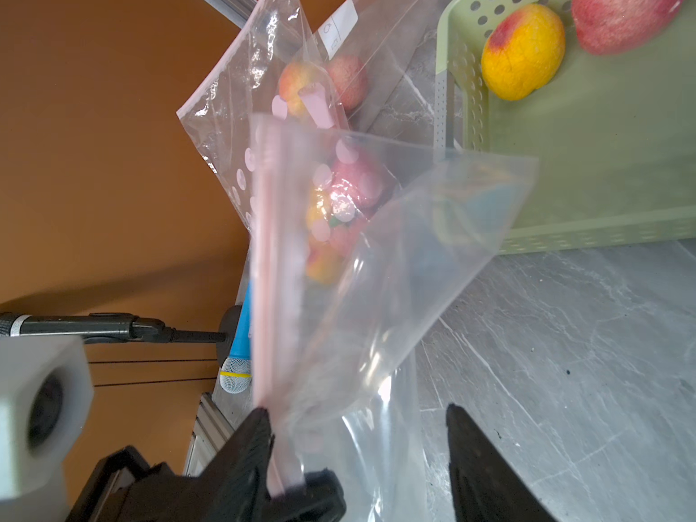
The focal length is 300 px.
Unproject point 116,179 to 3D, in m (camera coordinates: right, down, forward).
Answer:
(-0.383, -0.127, 0.509)

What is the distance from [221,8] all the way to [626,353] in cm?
76.5

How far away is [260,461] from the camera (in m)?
0.089

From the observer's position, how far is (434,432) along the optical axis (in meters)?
0.285

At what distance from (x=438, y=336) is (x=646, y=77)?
0.823 feet

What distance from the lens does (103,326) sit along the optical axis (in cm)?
42.9

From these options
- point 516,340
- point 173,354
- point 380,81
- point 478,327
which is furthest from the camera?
point 173,354

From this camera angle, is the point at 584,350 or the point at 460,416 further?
the point at 584,350

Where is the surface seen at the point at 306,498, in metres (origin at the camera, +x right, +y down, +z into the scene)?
(-0.016, 0.086, 0.120)

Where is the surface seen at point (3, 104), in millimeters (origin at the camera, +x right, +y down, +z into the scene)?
(-469, -199, 420)

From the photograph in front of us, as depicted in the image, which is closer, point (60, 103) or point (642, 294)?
point (642, 294)

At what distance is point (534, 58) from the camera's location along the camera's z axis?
231mm

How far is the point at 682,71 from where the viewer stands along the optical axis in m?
0.199

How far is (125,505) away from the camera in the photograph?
0.404 feet

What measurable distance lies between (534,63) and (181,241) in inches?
23.39

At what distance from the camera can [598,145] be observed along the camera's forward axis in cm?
22.7

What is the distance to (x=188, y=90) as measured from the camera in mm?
561

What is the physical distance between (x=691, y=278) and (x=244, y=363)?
1.711ft

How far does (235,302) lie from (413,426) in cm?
44.5

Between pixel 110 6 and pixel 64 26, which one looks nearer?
pixel 64 26

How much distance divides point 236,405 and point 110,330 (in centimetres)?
22.9

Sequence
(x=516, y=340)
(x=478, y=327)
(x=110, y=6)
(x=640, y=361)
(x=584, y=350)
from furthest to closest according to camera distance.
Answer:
(x=110, y=6) > (x=478, y=327) > (x=516, y=340) > (x=584, y=350) > (x=640, y=361)

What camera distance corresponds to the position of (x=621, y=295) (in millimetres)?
207
